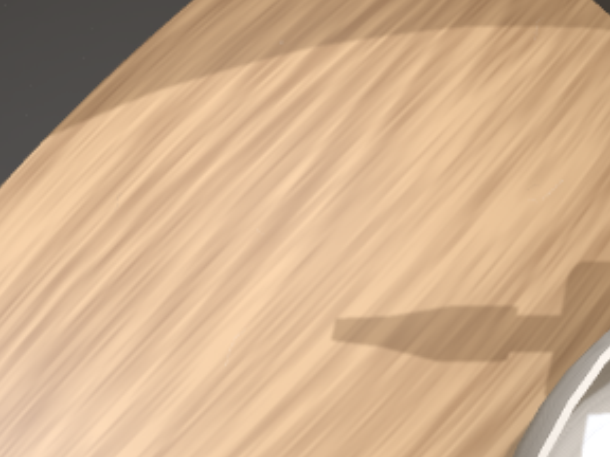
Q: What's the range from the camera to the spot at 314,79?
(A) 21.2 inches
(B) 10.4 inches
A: B
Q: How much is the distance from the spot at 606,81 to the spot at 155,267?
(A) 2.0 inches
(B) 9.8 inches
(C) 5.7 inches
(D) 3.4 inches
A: B
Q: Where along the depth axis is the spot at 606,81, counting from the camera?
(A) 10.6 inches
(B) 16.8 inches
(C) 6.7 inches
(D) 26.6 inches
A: A
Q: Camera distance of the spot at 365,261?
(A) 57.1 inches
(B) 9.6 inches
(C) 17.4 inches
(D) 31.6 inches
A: B
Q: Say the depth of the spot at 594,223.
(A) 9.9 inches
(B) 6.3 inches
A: A
